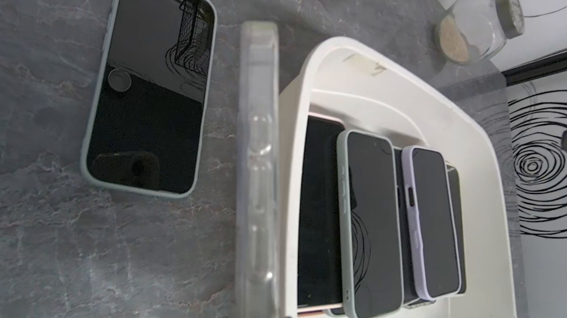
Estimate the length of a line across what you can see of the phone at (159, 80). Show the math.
Physical size ≈ 7.5 cm
Opposite edges: (99, 71), (207, 88)
Size in pixels = √((207 - 99)² + (88 - 71)²) = 109 px
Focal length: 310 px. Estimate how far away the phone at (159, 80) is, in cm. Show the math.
Depth = focal length · physical size / size in pixels = 310 · 7.5 / 109 = 21.3 cm
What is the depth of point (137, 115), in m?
0.21
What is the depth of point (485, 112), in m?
0.63
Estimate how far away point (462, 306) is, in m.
0.39
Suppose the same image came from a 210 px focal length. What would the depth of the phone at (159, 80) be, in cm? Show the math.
Depth = focal length · physical size / size in pixels = 210 · 7.5 / 109 = 14.4 cm
